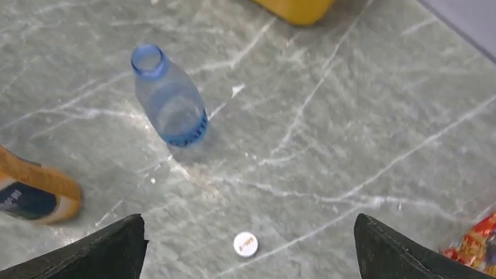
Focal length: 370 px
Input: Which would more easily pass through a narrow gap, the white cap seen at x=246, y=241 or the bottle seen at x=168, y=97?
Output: The white cap.
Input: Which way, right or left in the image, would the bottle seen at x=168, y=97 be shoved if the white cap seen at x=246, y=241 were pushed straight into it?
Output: Left.
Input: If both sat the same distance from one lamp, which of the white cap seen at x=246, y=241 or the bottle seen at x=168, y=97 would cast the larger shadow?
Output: The bottle.
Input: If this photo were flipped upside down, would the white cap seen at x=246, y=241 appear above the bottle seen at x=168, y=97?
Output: Yes.
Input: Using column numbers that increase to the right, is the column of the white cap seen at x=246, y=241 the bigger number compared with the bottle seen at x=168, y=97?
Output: Yes.
